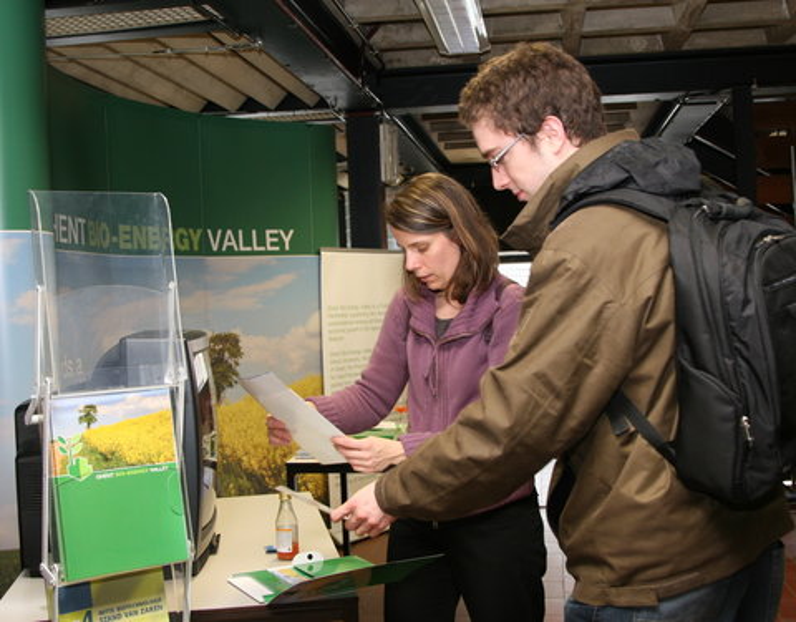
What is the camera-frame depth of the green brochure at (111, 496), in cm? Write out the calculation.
Opposite edges: (117, 391), (117, 574)
Physical span across the view ≈ 31.8 cm
Span in pixels = 574 - 391 = 183 px
Focal length ≈ 920 px
Distance from the camera = focal length × physical span / span in pixels = 920 × 31.8 / 183 = 159.9 cm
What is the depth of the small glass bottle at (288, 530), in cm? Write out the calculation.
Opposite edges: (287, 494), (286, 560)
Physical span across the view ≈ 16.1 cm
Span in pixels = √((287 - 286)² + (560 - 494)²) = 66 px
Distance from the camera = focal length × physical span / span in pixels = 920 × 16.1 / 66 = 224.4 cm
